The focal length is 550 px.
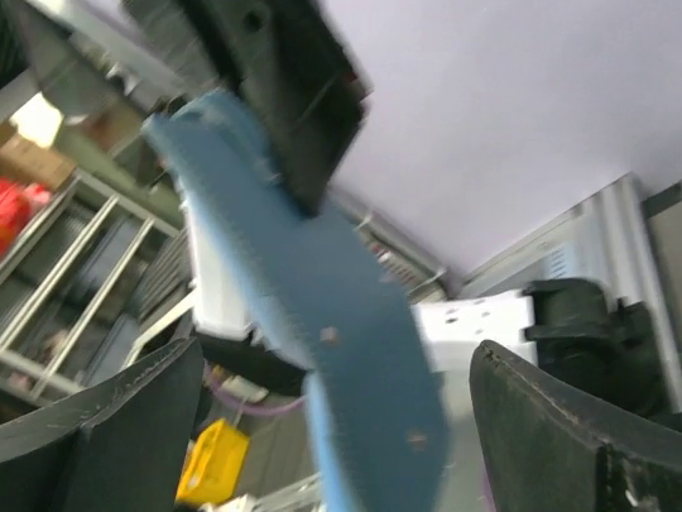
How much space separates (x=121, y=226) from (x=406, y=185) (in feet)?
12.371

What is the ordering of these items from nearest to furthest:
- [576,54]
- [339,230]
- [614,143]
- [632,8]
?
[339,230] → [632,8] → [576,54] → [614,143]

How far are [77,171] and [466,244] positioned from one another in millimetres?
3801

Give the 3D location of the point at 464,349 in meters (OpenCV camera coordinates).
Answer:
(0.103, 0.079, 0.456)

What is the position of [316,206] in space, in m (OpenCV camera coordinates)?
(-0.009, -0.017, 0.197)

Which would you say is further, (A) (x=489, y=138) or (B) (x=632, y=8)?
(A) (x=489, y=138)

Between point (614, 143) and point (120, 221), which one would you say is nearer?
point (614, 143)

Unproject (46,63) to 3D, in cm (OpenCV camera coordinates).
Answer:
(-35.2, -22.9, 65.9)

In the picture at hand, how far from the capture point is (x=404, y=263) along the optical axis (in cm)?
84.6

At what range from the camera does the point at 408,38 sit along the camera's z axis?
0.632 m

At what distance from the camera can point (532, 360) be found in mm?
434

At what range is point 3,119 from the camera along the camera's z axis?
12.687ft

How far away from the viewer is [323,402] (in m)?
0.163

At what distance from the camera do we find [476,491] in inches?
23.31

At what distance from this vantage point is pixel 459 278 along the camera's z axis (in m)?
0.865

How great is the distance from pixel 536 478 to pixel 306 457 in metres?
2.750

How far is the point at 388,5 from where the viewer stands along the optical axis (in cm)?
61.1

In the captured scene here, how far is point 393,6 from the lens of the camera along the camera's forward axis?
0.610 m

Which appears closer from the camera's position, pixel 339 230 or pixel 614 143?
pixel 339 230

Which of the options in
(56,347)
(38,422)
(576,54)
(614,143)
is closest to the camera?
(38,422)

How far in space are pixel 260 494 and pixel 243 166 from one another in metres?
2.995

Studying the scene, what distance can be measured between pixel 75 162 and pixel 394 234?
148.47 inches

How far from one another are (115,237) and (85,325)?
0.740m
